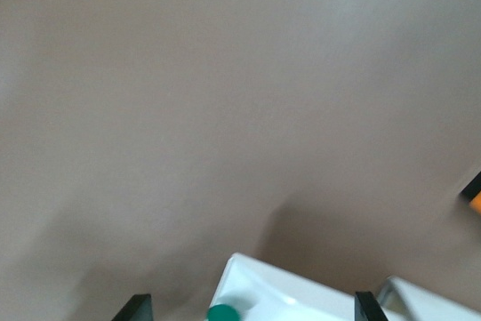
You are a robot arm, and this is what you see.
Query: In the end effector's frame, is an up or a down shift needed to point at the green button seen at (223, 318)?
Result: down
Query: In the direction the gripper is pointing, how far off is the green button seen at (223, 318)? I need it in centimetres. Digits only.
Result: 19.3
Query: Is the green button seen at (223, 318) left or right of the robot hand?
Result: left
